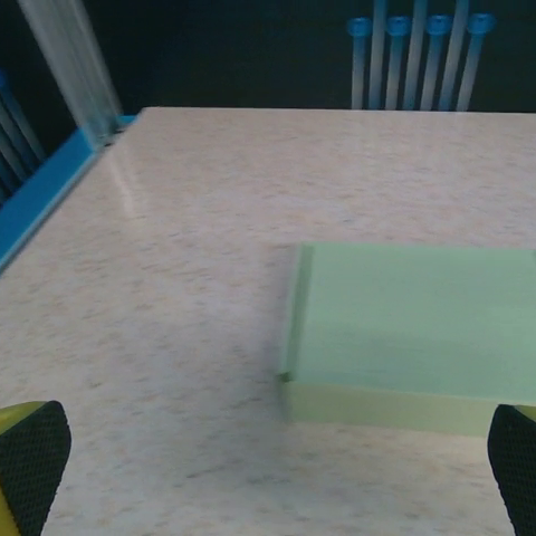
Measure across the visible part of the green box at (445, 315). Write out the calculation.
Real size ≈ 10.7 cm
Endpoints: (440, 430), (448, 248)
Apparent size = √((448 − 440)² + (430 − 248)²) = 182 px
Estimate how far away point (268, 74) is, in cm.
47.9
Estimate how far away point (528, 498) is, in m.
0.080
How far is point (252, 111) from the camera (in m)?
0.506
